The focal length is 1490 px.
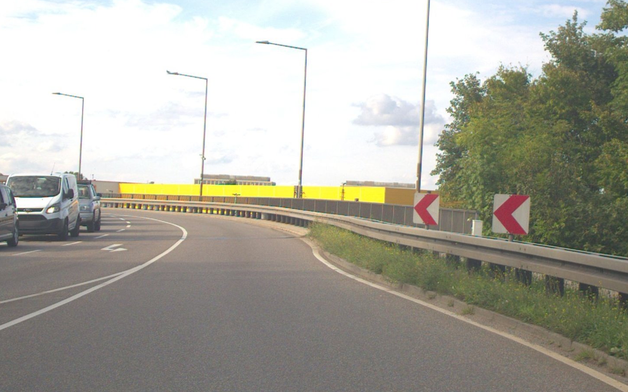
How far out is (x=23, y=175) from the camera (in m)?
43.2

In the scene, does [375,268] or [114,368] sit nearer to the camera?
[114,368]

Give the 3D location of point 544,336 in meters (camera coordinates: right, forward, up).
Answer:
(2.34, 15.09, -1.42)

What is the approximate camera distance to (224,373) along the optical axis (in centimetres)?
1201

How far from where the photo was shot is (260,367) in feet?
40.8

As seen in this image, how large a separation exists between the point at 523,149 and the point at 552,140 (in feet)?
2.37

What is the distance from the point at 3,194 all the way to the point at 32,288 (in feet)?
51.2

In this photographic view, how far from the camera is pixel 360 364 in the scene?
12707mm

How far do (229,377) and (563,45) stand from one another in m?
37.3

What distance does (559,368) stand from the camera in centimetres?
1269

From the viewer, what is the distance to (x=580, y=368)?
41.6 feet

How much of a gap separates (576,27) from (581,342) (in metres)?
35.0

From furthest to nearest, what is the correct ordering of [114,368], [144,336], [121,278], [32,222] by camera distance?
[32,222], [121,278], [144,336], [114,368]

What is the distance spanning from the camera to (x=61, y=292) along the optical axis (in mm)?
20916

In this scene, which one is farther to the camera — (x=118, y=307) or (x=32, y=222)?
(x=32, y=222)

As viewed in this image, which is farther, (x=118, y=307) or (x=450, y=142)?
(x=450, y=142)

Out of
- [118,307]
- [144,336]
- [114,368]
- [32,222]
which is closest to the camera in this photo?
[114,368]

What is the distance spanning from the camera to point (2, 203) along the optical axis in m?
36.8

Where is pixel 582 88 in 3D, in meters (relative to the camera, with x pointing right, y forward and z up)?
(8.10, 45.05, 3.22)

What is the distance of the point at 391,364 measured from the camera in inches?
499

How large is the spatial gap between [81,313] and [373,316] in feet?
11.4

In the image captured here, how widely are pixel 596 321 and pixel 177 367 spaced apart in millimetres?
3999

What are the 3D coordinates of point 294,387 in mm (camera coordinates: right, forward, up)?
(-146, 11173, -1433)
